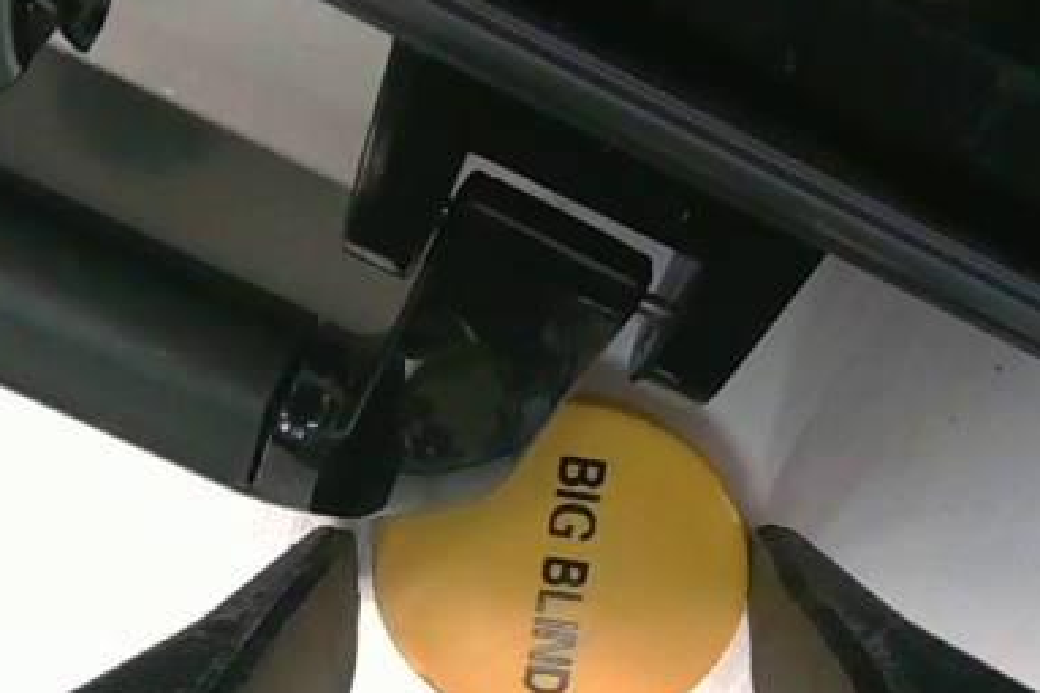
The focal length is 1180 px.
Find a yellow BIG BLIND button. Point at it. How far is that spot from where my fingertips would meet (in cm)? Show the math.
Where the fingertips would meet: at (554, 547), depth: about 14.9 cm
Yellow BIG BLIND button: at (560, 591), depth: about 15.0 cm
Forward = object depth - fingertip depth = 15.0 - 14.9 = 0.1 cm
Right of the fingertips: about 0.1 cm
Down from the fingertips: about 0.6 cm
Total distance = sqrt(forward^2 + right^2 + down^2) = sqrt(0.1^2 + 0.1^2 + 0.6^2) = 0.6 cm
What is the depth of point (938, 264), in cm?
8.7
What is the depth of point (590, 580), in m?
0.149
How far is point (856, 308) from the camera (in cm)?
14.0
